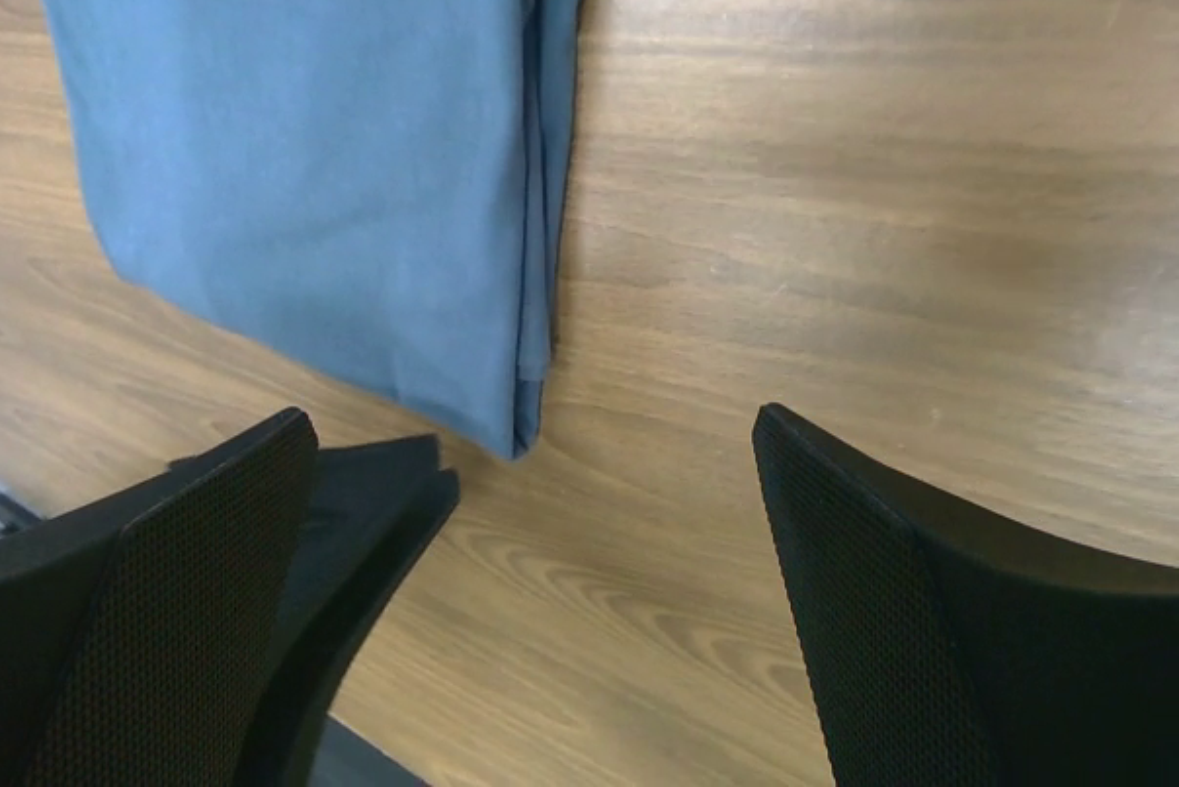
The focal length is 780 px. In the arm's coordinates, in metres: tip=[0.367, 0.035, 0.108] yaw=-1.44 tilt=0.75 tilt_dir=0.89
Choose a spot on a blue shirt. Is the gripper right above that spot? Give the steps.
Blue shirt: pixel (321, 104)
Where the gripper would land: (705, 299)
Gap right in the image: about -0.124 m
Gap up in the image: about 0.052 m
Image right, in the arm's axes = (cos(yaw), sin(yaw)) = (cos(-1.44), sin(-1.44)) = (0.130, -0.991)
Image up, in the arm's axes = (-sin(yaw), cos(yaw)) = (0.991, 0.130)
Move = gap right * image right + gap up * image up = -0.124 * (0.130, -0.991) + 0.052 * (0.991, 0.130) = (0.035, 0.130) m
Goal = tip + move = (0.367, 0.035) + (0.035, 0.130) = (0.402, 0.165) m
Distance to move = sqrt(0.035^2 + 0.130^2) = 0.135 m
Lined up (within 0.02 m)? 0.135 >= 0.02, so no
